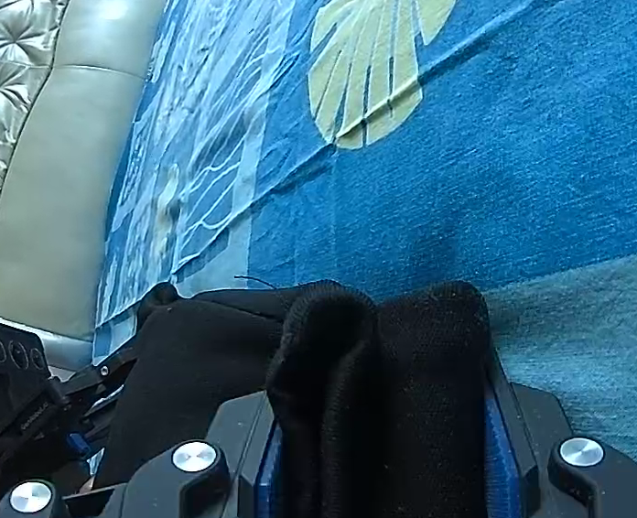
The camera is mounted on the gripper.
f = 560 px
Which one is closer to the lens, the spot at pixel (32,156) or the spot at pixel (320,308), in this image?
the spot at pixel (320,308)
I want to know how far the spot at pixel (553,218) is from the camera.
90 mm
depth of the spot at pixel (367,133)
159 mm
